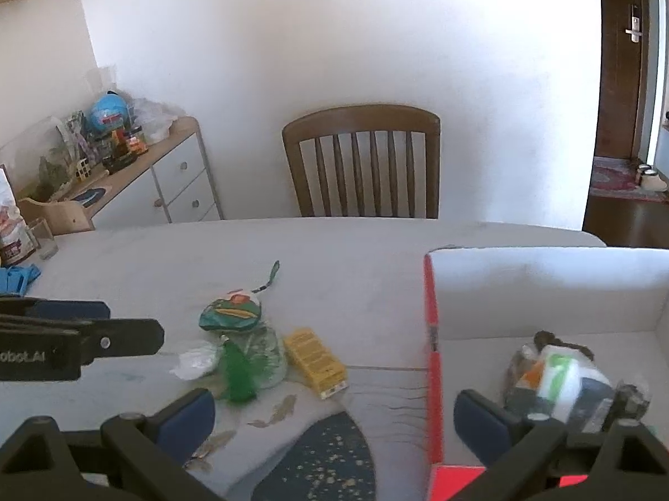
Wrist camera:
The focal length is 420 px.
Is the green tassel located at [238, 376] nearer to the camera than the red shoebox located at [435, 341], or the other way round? The red shoebox
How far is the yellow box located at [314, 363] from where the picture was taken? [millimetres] 388mm
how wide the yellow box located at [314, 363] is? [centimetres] 3.3cm
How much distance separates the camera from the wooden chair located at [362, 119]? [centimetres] 110.9cm
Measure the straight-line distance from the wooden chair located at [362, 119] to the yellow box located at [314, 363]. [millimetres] 925mm
